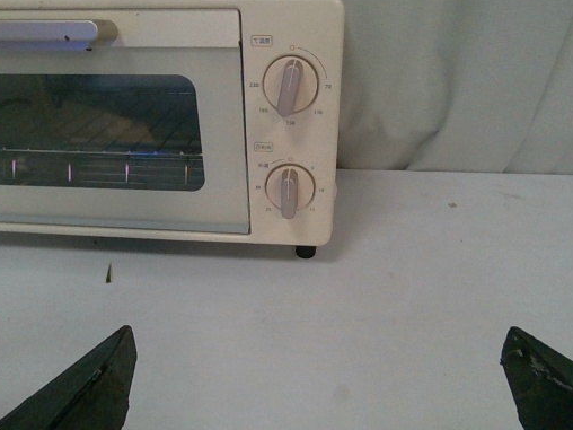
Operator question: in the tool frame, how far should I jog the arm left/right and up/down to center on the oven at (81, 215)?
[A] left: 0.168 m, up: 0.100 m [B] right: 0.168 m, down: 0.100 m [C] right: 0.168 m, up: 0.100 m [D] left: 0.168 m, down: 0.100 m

[D] left: 0.168 m, down: 0.100 m

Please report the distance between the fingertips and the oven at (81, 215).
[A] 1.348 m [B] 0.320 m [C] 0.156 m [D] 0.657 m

[B] 0.320 m

